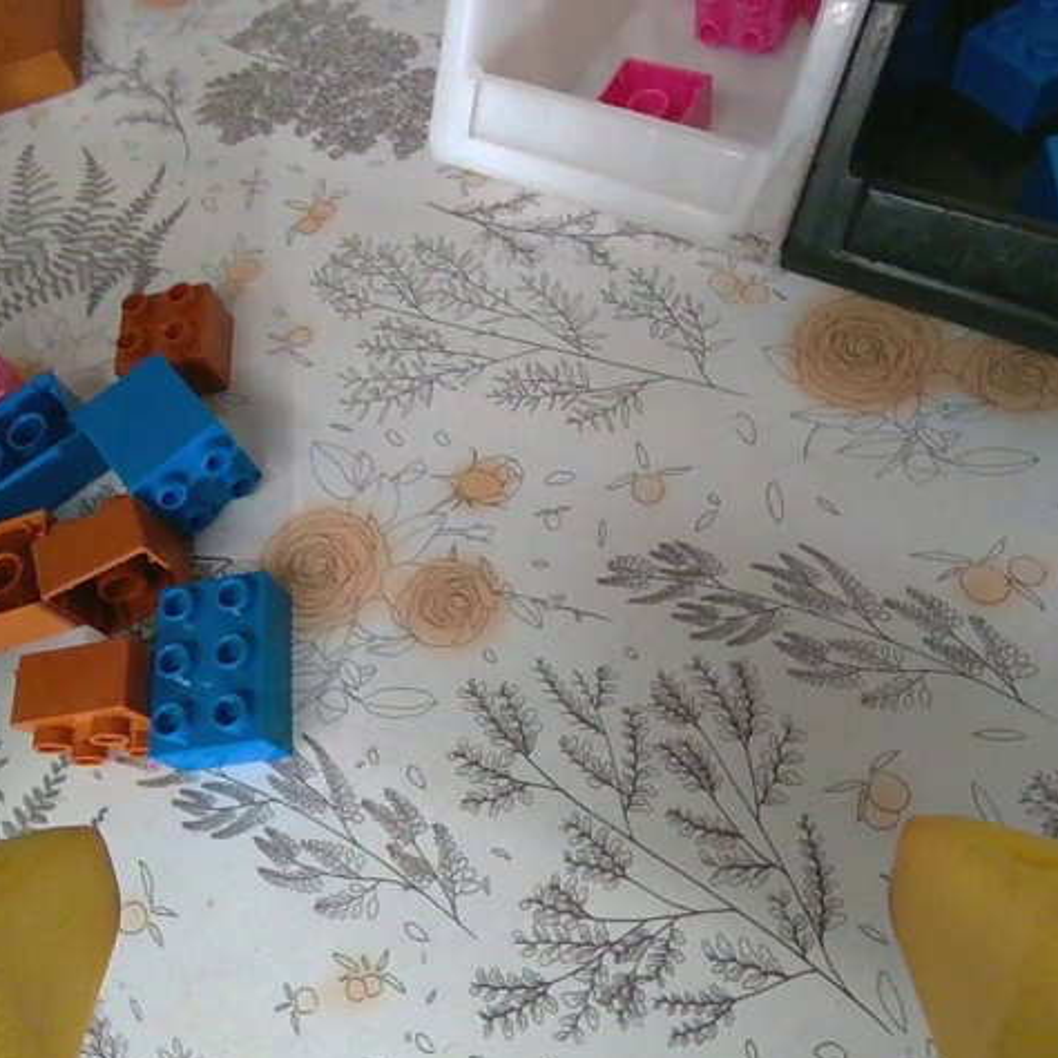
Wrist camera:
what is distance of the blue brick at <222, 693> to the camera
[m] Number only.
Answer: 0.22
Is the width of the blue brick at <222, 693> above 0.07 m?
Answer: No
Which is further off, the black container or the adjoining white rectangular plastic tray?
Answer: adjoining white rectangular plastic tray
